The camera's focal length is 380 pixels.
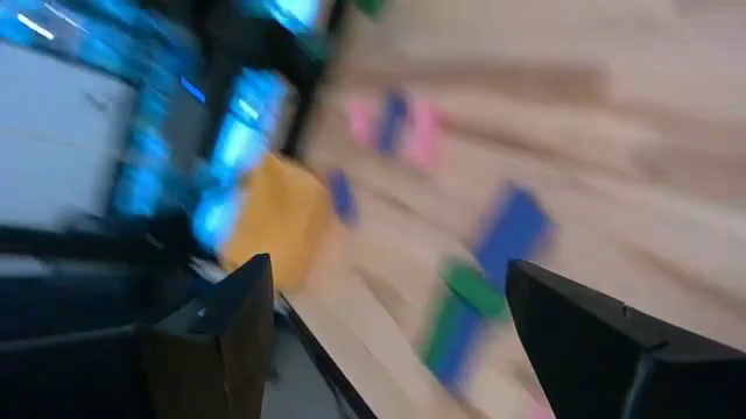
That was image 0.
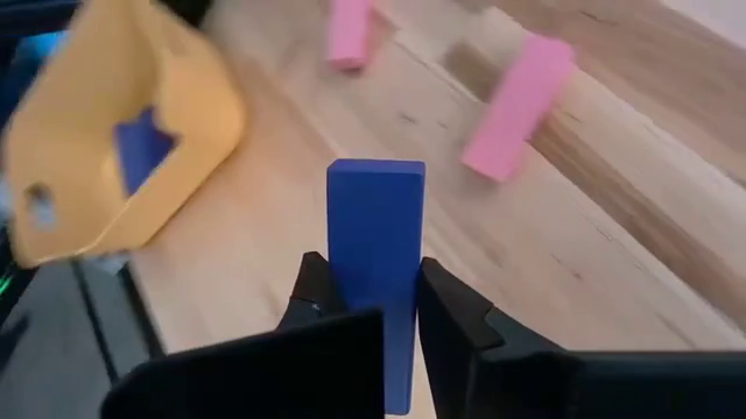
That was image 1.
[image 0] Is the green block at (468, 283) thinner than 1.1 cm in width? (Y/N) N
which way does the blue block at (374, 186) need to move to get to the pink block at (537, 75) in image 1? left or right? right
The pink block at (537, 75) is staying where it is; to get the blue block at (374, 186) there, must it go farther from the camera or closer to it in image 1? farther
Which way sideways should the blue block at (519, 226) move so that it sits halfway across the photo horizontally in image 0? left
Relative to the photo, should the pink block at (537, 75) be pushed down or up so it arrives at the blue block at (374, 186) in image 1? down
